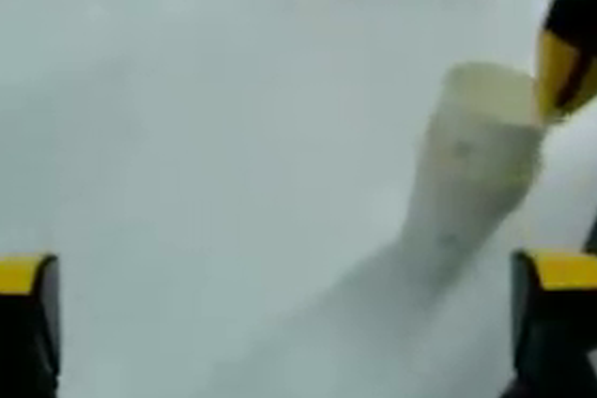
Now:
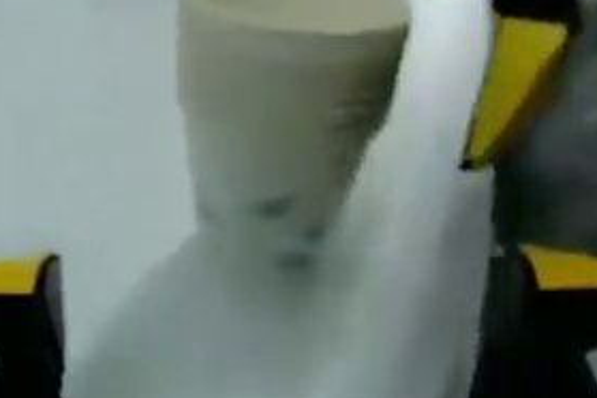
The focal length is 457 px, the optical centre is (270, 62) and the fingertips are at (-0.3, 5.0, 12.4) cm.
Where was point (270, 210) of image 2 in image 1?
[446, 246]
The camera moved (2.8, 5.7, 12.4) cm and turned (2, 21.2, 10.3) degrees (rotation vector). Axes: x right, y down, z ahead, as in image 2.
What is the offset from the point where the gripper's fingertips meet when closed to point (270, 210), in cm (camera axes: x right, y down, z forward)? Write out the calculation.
Match in image 1: (446, 246)
Lens distortion: too large to triangulate
Depth by eye ≈ 13.9 cm
Right of the camera ≈ 0.0 cm
Down from the camera ≈ 4.7 cm
From the fingertips = (right, down, depth) - fingertips = (0.0, 4.7, 13.9) - (-0.3, 5.0, 12.4) = (0.3, -0.3, 1.5) cm
Would the fingertips close on that exact spot? maybe
